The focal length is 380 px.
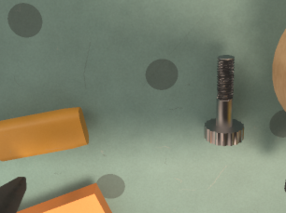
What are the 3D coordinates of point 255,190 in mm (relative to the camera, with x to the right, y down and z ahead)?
(47, 36, 160)

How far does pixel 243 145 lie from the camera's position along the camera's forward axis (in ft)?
0.497

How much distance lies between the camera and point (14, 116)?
0.144 m

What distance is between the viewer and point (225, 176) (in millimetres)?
156

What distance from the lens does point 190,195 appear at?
159 millimetres

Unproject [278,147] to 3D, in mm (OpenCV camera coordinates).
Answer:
(54, 16, 152)

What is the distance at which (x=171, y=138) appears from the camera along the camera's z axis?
0.489 feet

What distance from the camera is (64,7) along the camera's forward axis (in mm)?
129

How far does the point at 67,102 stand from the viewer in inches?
5.60

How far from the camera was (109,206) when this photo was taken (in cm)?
16.0

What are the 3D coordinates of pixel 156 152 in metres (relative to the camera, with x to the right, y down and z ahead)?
(0.005, 0.018, 0.151)

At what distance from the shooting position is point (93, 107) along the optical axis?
143 mm
